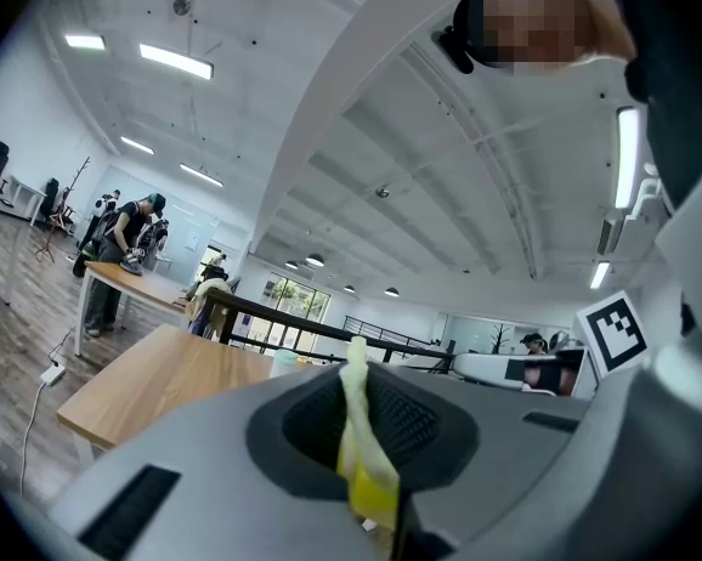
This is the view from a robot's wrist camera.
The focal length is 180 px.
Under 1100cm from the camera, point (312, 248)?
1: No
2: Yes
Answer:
2
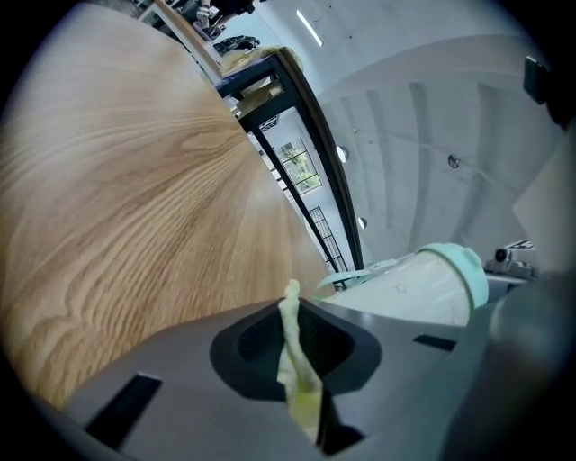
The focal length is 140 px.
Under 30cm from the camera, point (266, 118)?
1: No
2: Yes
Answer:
1
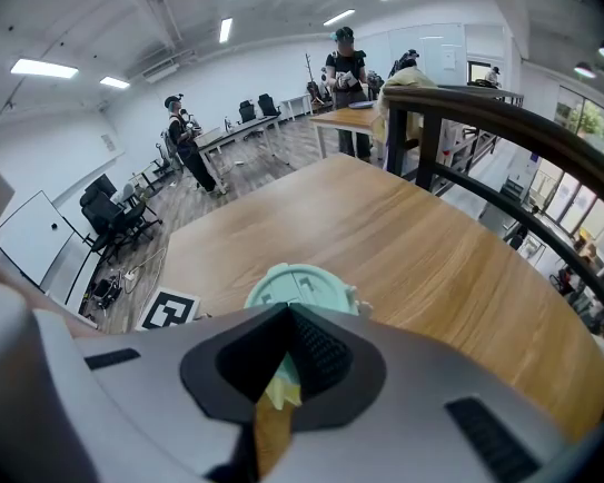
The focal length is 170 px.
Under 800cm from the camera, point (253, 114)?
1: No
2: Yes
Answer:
2
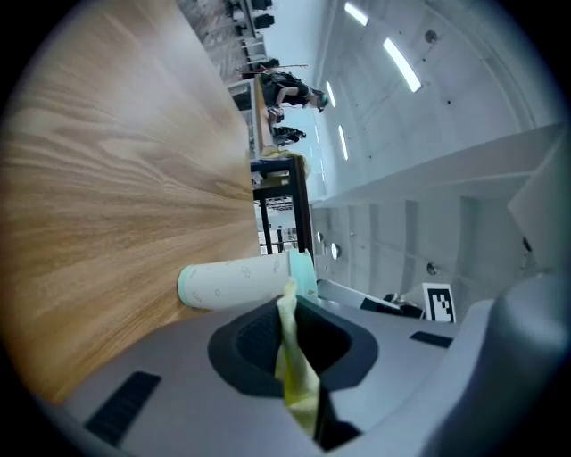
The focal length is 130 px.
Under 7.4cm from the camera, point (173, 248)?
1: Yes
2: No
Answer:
2
